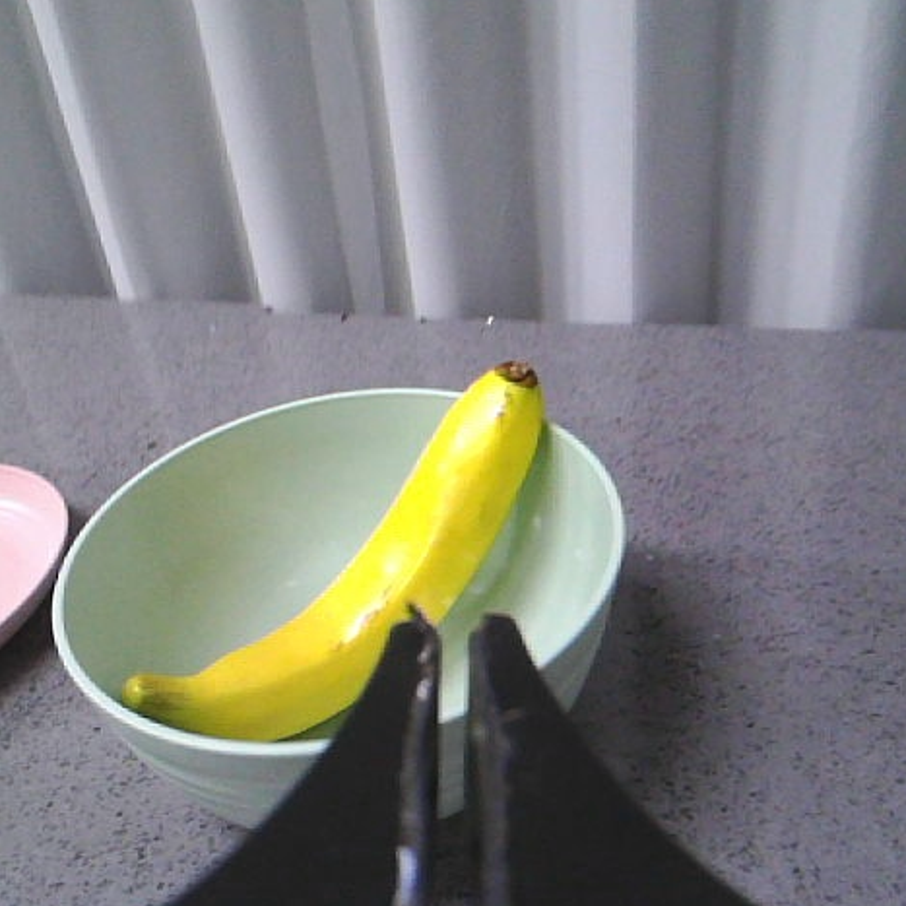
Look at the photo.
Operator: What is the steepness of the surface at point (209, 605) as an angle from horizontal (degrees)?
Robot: approximately 53 degrees
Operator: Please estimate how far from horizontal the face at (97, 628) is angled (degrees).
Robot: approximately 75 degrees
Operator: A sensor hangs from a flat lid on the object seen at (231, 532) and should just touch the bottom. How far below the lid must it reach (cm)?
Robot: approximately 8.3 cm
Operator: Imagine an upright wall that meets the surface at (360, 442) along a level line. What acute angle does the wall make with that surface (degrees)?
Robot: approximately 15 degrees
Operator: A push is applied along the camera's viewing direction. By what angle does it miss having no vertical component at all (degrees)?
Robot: approximately 32 degrees
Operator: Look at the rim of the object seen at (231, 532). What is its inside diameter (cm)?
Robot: approximately 18.8 cm
